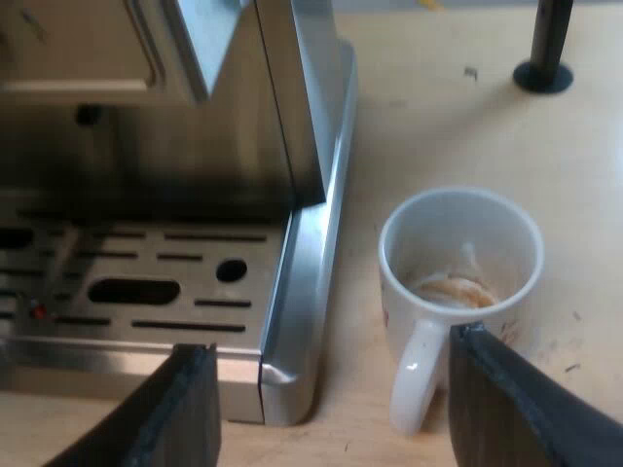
**What's the straight distance from the steel drip tray seen at <146, 292> over to the white ceramic mug seen at <458, 238>?**
roughly 189 mm

**Which is at a greater distance from the camera, the steel drip tray seen at <146, 292> or pixel <430, 84>?**
Pixel <430, 84> is more distant.

**Give me the range from the camera to the white ceramic mug seen at <458, 238>.**
Somewhere near 350 mm.

**how far pixel <368, 313> from pixel <471, 442>**
About 281 mm.

**Pixel <564, 50> or pixel <335, 141>: which one is nearer the camera?**
It looks like pixel <335, 141> is nearer.

**Which one is closer up, pixel <491, 109> or pixel <288, 91>?**
Pixel <288, 91> is closest.

**Which is nearest the camera out of pixel <368, 313> and pixel <471, 442>?**
Should be pixel <471, 442>.

